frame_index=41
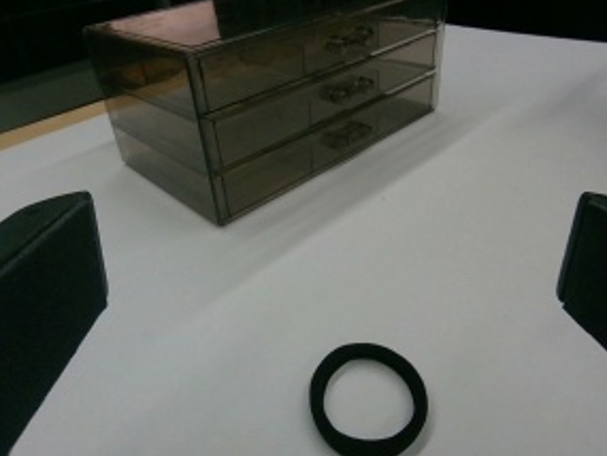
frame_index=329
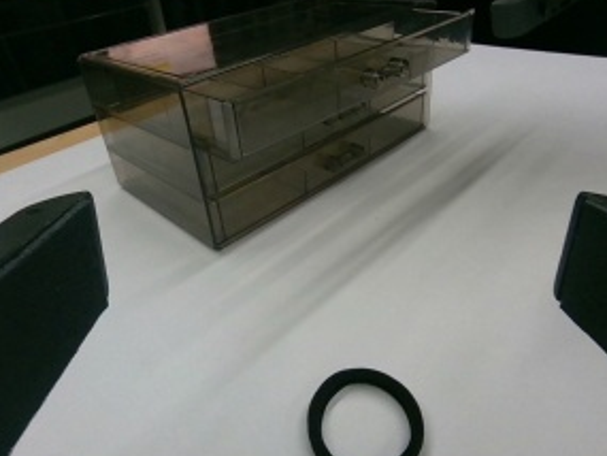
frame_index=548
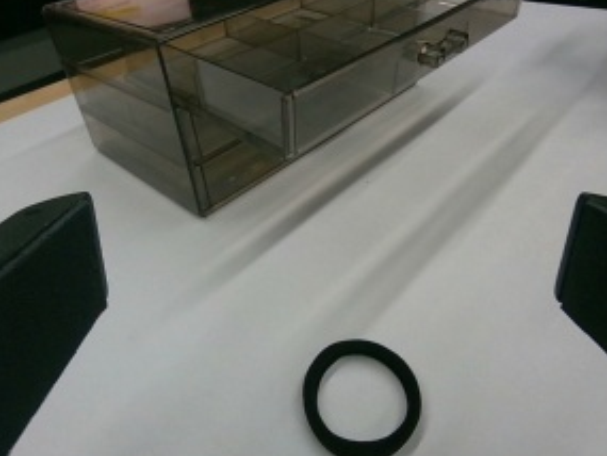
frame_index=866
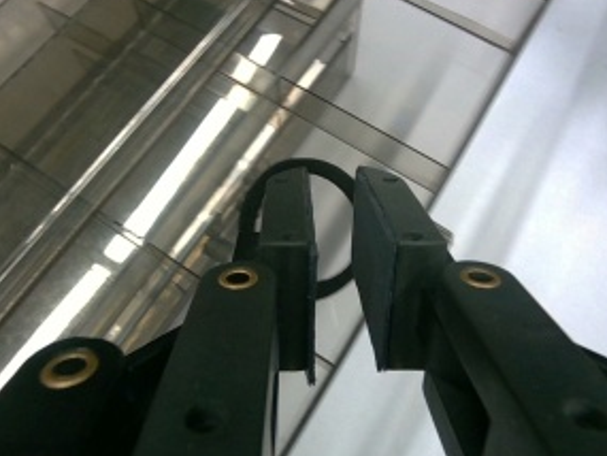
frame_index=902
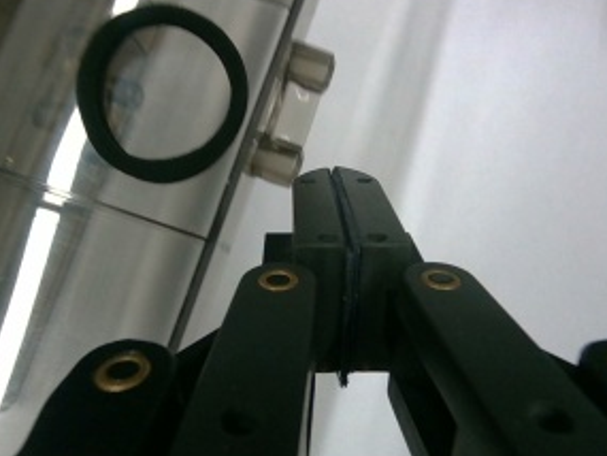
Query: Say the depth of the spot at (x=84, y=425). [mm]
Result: Somewhere near 53 mm.
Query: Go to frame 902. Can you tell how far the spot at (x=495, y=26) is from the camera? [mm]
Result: 202 mm or so.
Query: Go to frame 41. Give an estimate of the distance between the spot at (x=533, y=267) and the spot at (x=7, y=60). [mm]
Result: It comes to 1766 mm.
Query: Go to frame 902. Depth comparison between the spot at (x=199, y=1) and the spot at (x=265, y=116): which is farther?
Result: The spot at (x=199, y=1) is the more distant one.
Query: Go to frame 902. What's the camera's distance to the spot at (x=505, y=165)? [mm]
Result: Its depth is about 193 mm.
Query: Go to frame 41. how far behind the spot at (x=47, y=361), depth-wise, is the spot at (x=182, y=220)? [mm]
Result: Just about 223 mm.
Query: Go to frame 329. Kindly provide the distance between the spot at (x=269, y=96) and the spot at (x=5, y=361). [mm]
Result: It comes to 229 mm.
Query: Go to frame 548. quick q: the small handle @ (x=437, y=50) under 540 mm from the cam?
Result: Yes.
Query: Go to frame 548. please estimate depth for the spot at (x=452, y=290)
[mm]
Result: Approximately 221 mm.
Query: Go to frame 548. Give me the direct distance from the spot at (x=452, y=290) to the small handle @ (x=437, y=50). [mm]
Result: I'd say 123 mm.
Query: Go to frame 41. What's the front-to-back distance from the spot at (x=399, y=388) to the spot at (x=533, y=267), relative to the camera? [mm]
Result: Just about 53 mm.
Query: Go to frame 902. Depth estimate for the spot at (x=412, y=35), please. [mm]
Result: The spot at (x=412, y=35) sits about 202 mm away.
